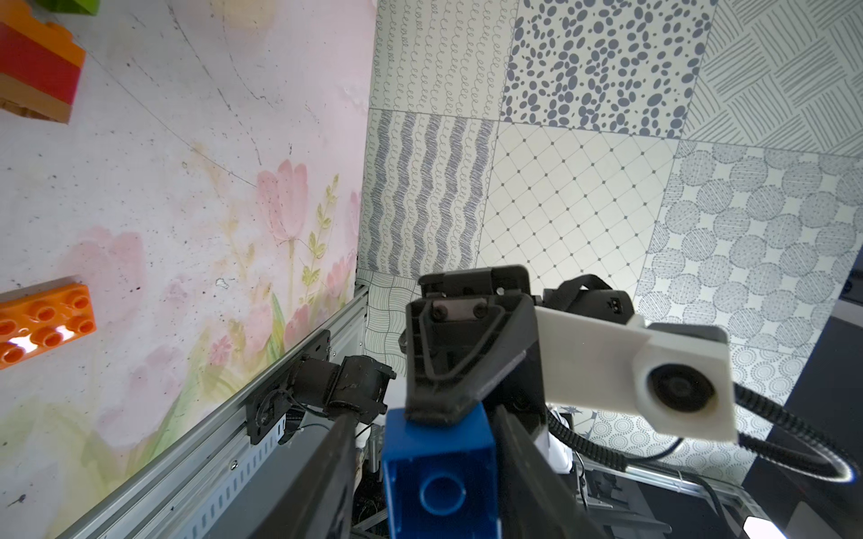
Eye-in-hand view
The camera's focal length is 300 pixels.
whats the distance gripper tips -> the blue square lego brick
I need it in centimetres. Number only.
1.5
